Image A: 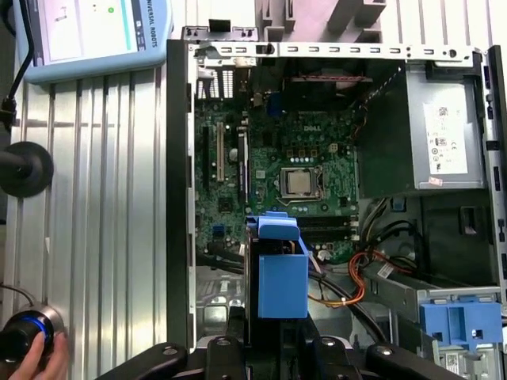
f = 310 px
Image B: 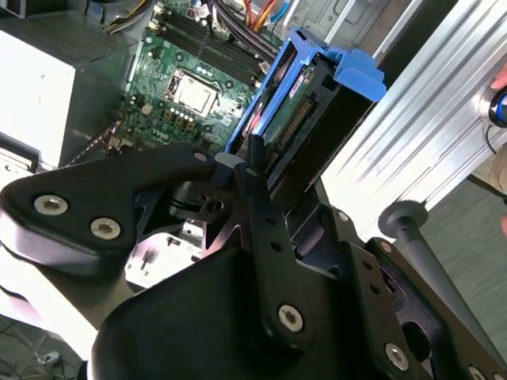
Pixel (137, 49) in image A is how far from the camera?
~45.4 centimeters
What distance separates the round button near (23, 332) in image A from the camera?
~39.9 centimeters
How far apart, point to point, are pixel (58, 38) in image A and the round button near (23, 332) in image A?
~41.1 centimeters
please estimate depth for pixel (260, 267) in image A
~11.7 centimeters
